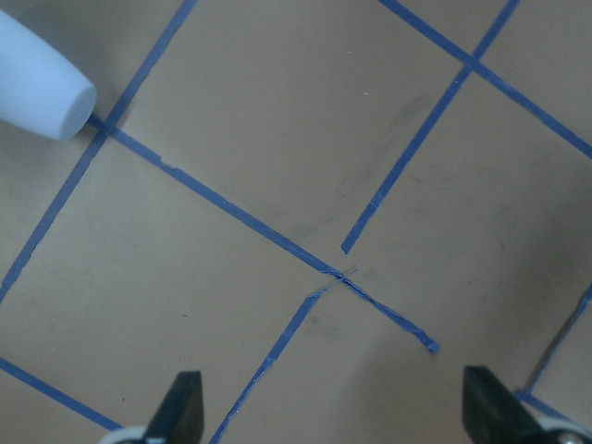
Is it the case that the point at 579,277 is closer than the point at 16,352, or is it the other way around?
the point at 16,352

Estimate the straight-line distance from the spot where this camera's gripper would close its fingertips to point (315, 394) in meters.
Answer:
0.290

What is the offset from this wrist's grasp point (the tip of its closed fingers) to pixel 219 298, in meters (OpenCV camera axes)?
(-0.086, 0.014, 0.251)

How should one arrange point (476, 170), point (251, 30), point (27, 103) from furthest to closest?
1. point (476, 170)
2. point (251, 30)
3. point (27, 103)

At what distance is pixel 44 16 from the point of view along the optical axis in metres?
0.377

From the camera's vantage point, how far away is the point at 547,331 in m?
0.435

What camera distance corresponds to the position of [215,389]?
1.379ft

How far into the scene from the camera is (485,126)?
0.410 meters

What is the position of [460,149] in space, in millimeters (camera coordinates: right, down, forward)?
(156, -71, 411)

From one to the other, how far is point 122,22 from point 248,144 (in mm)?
154

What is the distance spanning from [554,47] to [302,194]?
27.8 centimetres

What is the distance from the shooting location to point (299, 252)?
41.2 cm

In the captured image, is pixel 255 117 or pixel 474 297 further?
pixel 474 297

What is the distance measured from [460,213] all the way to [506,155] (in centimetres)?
7.1

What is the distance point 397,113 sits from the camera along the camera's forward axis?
40.4 cm

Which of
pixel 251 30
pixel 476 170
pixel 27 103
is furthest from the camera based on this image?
pixel 476 170

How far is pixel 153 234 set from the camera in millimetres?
402

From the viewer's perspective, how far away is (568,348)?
1.438 ft

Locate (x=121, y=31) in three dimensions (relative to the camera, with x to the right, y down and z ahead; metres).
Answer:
(-0.157, -0.171, 0.382)

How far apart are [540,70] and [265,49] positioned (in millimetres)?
261

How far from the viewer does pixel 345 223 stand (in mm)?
412

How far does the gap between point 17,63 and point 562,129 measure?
18.74 inches

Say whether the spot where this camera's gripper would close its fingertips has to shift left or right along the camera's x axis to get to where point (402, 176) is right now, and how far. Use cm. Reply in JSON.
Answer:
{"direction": "right", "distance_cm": 8.9}

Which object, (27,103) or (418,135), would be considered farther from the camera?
(418,135)

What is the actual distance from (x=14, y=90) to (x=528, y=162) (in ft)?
1.475

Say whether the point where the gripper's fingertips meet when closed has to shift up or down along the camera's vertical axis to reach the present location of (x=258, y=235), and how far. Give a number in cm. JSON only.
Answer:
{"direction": "up", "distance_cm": 4.7}

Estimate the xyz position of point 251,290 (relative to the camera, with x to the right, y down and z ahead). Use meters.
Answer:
(-0.044, 0.065, 0.413)
